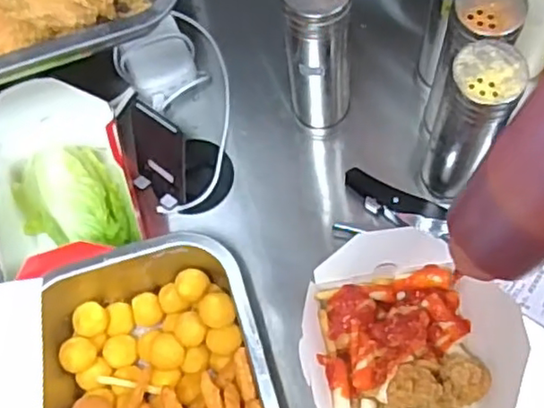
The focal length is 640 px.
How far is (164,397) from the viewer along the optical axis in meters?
0.587

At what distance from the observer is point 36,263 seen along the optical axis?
604 millimetres

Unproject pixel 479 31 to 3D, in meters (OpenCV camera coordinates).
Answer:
(0.175, -0.143, 0.549)

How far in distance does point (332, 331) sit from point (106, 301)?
0.776ft

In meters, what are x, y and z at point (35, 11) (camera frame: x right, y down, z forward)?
(-0.163, -0.132, 0.468)

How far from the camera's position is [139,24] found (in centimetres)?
47.7

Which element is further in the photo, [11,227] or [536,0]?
[11,227]

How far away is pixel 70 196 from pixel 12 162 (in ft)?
0.301

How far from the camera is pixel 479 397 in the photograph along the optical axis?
1.808ft

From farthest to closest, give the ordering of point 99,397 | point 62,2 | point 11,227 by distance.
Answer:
point 11,227
point 99,397
point 62,2

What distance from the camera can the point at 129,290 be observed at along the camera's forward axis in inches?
26.06

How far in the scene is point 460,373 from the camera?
0.549m

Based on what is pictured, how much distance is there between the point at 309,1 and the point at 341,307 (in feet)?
0.907

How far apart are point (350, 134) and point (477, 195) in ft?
1.967

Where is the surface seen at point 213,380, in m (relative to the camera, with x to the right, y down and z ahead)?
(-0.055, 0.170, 0.606)

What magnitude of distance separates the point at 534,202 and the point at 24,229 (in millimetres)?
527

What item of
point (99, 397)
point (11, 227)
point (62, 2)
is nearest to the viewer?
point (62, 2)

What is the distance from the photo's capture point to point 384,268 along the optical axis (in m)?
0.614

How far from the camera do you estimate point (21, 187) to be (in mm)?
710

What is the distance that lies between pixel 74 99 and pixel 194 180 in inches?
6.04

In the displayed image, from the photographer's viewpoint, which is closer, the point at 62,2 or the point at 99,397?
the point at 62,2

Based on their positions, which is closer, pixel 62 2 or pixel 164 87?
pixel 62 2

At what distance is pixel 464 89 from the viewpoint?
526 mm
